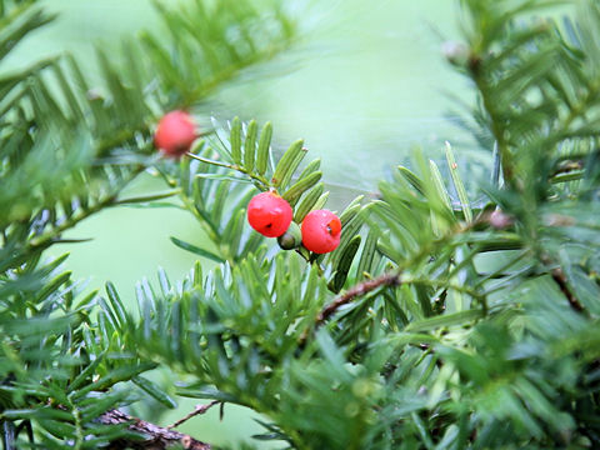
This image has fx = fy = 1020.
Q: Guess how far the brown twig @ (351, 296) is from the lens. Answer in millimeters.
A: 246 mm
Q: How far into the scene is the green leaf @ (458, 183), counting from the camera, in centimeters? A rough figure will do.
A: 29 cm
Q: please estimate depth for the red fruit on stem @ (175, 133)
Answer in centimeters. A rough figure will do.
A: 21 cm
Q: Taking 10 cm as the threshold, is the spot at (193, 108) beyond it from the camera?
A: yes
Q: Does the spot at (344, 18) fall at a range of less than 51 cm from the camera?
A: yes
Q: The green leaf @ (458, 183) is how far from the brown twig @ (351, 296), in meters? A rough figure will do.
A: 0.06 m
